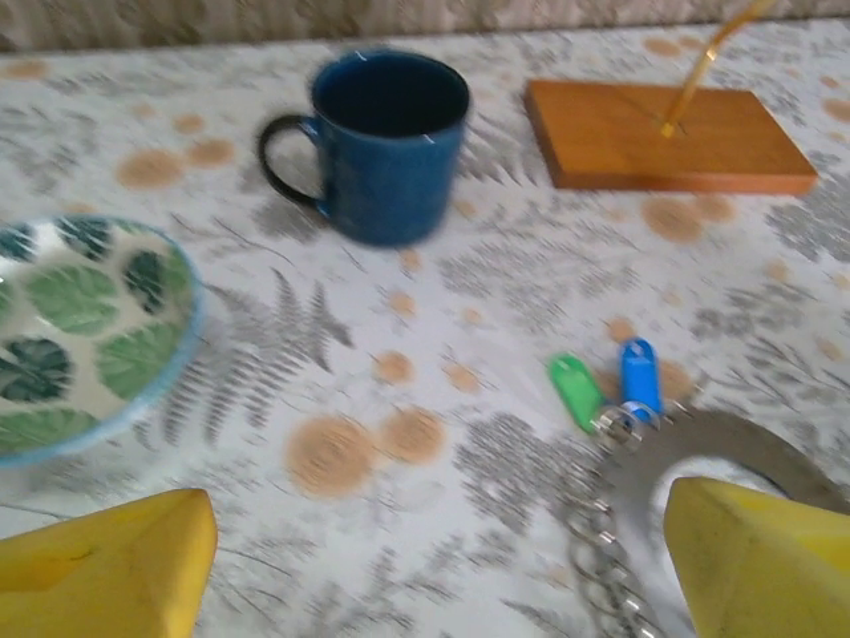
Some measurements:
Need the left-right offset of the leaf-patterned bowl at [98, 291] wrt the fingertips.
170 millimetres to the left.
How far are the pincers' tips from the green tag?
200 millimetres.
How far forward of the tool tip is the leaf-patterned bowl, along the tool axis?
170 millimetres.
